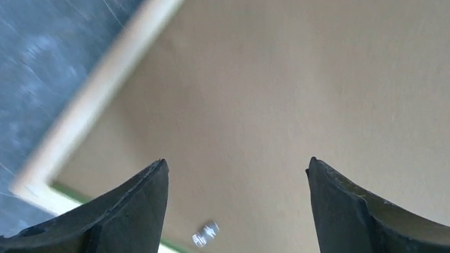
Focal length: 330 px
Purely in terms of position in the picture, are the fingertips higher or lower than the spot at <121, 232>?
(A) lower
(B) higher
(B)

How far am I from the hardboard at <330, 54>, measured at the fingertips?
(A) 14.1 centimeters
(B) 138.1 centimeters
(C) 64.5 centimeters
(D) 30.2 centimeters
(A)

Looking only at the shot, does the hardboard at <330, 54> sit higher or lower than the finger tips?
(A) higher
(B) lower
(A)

